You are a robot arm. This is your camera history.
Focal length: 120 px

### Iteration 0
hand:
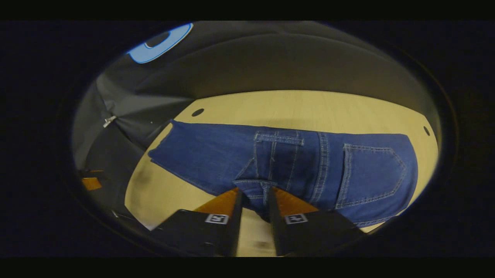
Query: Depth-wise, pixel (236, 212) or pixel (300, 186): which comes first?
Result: pixel (236, 212)
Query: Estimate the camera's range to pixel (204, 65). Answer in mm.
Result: 238
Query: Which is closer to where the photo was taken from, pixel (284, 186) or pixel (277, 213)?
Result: pixel (277, 213)
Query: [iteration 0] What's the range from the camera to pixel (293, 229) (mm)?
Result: 52

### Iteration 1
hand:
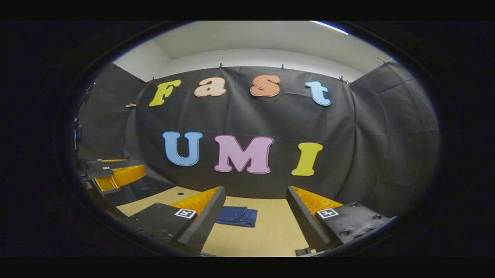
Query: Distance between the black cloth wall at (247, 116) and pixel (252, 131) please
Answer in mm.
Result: 112
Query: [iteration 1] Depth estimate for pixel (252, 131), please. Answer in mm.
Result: 698
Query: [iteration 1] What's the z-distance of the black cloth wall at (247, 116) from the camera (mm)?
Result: 686
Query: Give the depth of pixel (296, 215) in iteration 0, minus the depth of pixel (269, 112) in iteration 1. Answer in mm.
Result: -604
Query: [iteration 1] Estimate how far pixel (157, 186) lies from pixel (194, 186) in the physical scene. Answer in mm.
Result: 365
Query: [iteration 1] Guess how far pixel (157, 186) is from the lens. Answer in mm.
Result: 682
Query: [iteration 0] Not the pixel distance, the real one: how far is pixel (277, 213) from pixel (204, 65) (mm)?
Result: 410
